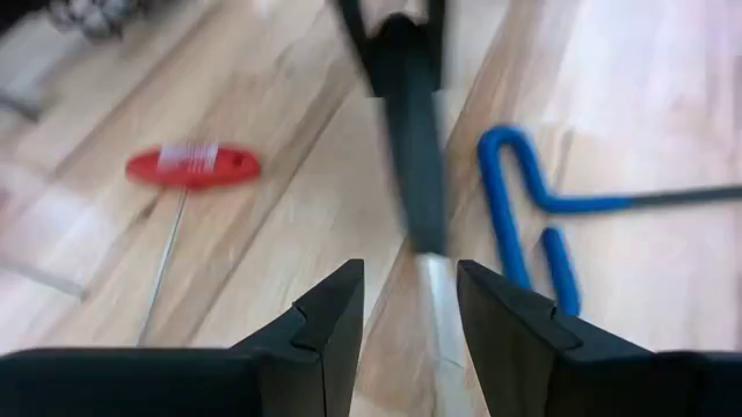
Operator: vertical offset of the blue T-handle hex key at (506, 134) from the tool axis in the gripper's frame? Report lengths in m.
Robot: Up by 0.026 m
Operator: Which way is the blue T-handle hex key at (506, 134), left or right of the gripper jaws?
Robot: Right
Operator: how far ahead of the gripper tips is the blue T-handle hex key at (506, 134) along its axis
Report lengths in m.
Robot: Approximately 0.108 m
